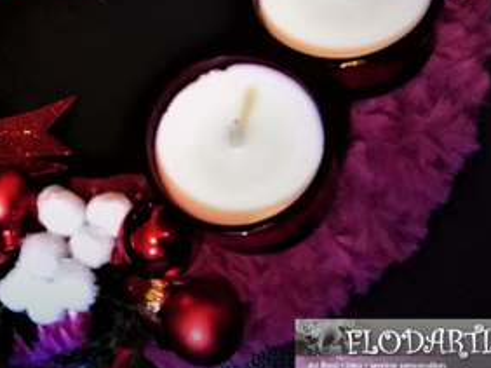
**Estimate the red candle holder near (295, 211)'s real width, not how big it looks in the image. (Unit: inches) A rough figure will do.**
3in

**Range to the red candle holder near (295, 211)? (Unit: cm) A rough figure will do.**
42cm

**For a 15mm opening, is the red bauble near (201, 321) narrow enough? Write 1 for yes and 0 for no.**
0

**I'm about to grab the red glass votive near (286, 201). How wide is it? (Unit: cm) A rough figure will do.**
7cm

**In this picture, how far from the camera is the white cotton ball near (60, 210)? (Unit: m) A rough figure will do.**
0.48m

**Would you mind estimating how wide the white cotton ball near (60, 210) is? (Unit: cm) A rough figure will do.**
2cm

